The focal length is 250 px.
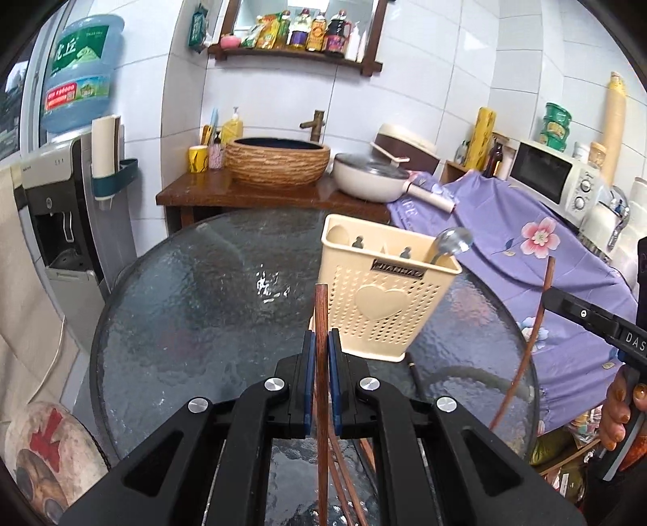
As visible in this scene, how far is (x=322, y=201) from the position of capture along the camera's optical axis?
2.459 ft

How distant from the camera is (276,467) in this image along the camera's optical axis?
7.04 inches

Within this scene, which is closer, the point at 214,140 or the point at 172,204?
the point at 172,204

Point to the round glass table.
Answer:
(194, 324)

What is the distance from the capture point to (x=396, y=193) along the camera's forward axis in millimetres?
794

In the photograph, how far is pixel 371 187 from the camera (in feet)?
2.504

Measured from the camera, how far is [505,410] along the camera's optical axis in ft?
0.806

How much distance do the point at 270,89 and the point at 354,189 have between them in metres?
0.637

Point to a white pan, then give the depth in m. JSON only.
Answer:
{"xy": [370, 178], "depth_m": 0.742}

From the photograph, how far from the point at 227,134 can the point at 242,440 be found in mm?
1120

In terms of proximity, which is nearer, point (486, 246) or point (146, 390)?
point (146, 390)

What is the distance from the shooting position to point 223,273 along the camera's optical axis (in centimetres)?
39.9

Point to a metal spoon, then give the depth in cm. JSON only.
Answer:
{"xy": [451, 243], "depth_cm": 24.8}

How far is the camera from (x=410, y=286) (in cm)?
23.3

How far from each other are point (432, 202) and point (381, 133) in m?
0.408

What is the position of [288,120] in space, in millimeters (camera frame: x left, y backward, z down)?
(156, -967, -685)

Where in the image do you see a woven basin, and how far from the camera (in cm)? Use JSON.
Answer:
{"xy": [277, 164], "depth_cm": 69.3}

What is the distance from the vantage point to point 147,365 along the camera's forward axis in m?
0.231

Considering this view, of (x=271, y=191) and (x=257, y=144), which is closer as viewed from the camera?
(x=271, y=191)

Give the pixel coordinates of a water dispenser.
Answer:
(65,194)

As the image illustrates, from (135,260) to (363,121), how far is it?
3.881 feet

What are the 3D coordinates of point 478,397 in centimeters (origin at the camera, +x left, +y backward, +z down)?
(-22.1, -26.7, 17.8)

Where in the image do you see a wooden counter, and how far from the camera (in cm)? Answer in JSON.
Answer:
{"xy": [243, 194], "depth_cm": 70.8}
